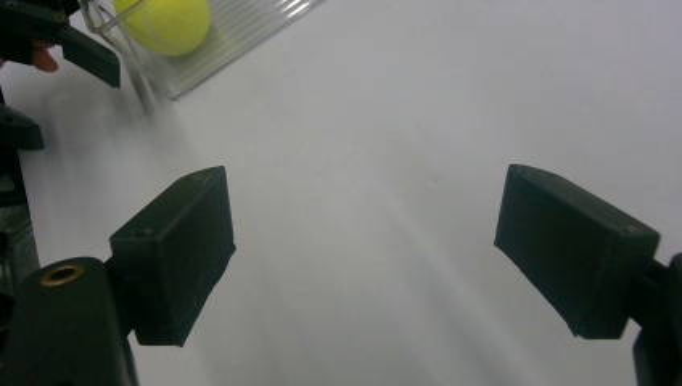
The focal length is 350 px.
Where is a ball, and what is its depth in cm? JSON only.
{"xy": [166, 23], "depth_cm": 25.4}
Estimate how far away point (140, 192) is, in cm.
25.3
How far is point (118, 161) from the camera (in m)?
0.273
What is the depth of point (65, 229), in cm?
25.8
